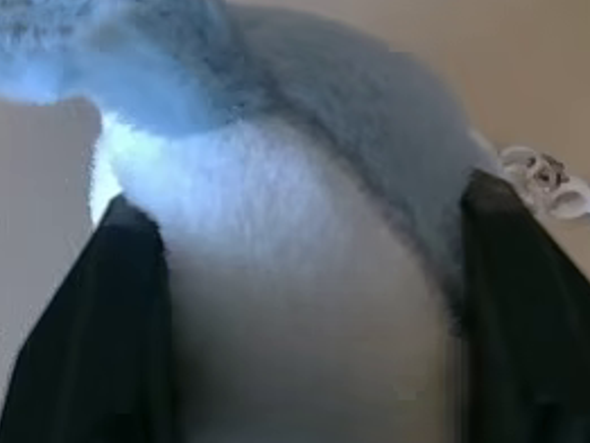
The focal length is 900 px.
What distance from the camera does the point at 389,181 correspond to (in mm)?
104

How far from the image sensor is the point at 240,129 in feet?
0.331

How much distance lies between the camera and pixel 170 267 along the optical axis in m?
0.106

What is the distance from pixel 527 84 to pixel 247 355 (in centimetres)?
9.2

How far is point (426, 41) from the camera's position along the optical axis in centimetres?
17.0

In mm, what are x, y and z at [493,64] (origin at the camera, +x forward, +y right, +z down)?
(170, 37, -30)

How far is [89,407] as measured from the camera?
8.0 centimetres

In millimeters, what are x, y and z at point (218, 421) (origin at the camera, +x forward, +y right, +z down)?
(105, -9, 23)

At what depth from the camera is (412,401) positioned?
0.101 metres

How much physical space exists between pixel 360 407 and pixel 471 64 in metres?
0.088

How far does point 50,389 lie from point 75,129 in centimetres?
8.7

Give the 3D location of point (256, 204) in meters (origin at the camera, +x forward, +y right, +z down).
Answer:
(0.101, -0.004, -0.002)

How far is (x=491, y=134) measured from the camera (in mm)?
167

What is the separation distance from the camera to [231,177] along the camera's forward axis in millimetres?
102

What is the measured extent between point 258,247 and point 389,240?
0.048ft

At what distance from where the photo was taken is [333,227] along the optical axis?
0.100 meters

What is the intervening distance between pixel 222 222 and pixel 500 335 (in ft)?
0.108

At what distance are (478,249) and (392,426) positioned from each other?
22mm
